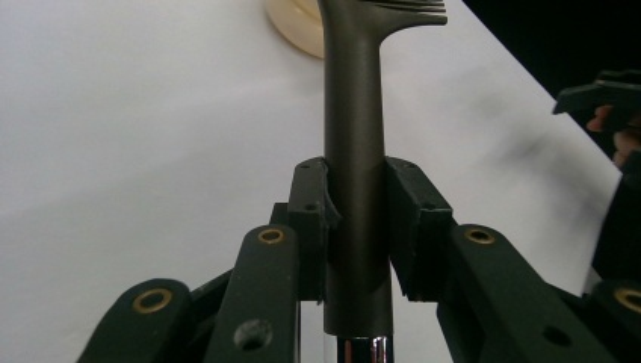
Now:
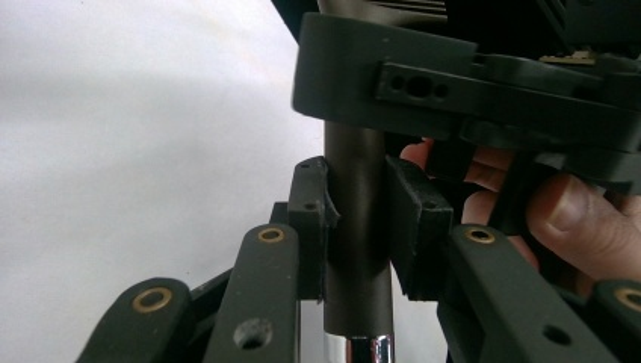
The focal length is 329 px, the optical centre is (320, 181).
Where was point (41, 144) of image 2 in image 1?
[401, 83]
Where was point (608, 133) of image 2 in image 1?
moved
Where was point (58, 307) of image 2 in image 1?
[427, 133]
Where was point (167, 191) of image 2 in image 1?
[439, 99]
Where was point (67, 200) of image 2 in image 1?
[415, 101]
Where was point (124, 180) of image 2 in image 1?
[426, 95]
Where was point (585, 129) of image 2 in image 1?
moved
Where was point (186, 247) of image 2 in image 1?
[453, 121]
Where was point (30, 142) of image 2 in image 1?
[399, 82]
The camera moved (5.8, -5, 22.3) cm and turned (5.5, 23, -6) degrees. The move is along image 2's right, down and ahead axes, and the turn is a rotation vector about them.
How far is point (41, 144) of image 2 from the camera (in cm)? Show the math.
Same point in image 1: (401, 83)
Lens distortion: small
Corrected for the turn = (401, 83) rotated by (-5.5, -23, 6) degrees = (275, 120)
Shift in x = 275 - 41 = 234 px
Pixels from centre = 275 - 320 = -45 px
Depth = (focal length × move right - pixels from centre × move ahead) / shift = (329 × 5.8 - (-45) × 22.3) / 234 = (1908.2 - (-1003.5)) / 234 = 2911.7 / 234 = 12.4 cm
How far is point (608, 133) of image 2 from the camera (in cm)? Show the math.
Same point in image 1: it moved, so can't triangulate
Depth ≈ 6.5 cm
